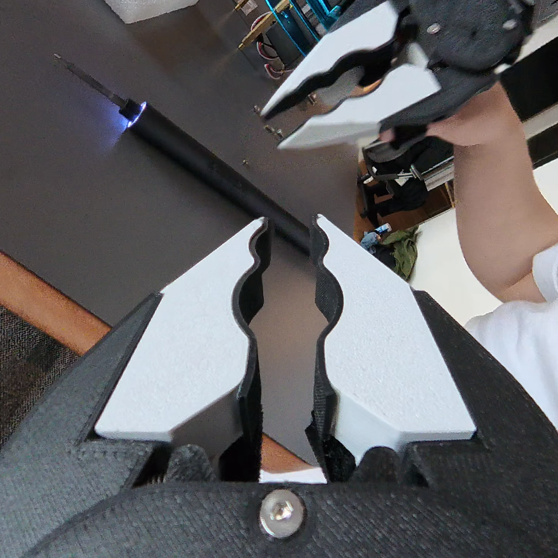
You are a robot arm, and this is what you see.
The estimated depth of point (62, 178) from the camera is 15.3 cm.
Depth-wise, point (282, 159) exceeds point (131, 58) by 10.3 cm.
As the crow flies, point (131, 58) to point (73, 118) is 7.3 cm.
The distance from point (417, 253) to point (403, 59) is 341.8 cm.
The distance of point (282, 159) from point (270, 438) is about 22.2 cm.
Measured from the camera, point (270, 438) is 18.7 cm away.
